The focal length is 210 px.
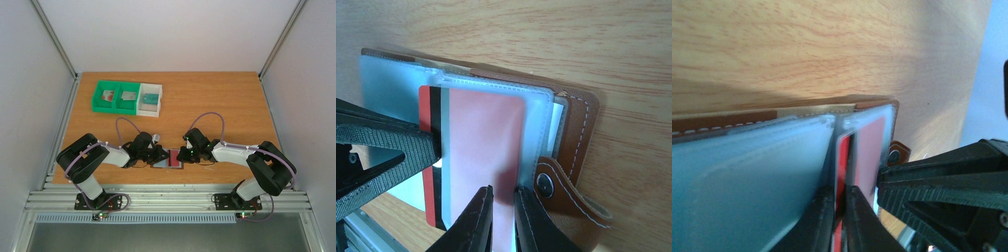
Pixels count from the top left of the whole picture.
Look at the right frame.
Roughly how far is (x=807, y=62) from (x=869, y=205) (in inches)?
2.25

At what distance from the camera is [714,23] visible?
5.1cm

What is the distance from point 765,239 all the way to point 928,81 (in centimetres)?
19.7

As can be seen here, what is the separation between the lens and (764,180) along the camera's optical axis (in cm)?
5.8

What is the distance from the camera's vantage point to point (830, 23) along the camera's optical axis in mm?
82

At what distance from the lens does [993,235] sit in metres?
0.109

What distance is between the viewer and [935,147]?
0.994ft

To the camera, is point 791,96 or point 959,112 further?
point 959,112

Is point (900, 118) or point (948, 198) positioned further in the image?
point (900, 118)

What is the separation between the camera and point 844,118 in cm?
8.5

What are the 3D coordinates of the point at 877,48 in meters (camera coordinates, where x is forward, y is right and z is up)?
(0.116, 0.022, 0.044)

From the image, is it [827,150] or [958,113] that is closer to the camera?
[827,150]

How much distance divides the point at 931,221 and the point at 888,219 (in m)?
0.083

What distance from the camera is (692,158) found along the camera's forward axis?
4.2 cm

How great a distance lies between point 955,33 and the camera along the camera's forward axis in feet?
0.838

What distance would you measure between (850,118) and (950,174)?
0.090 metres

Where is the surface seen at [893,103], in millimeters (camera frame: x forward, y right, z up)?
(147, 38, 16)
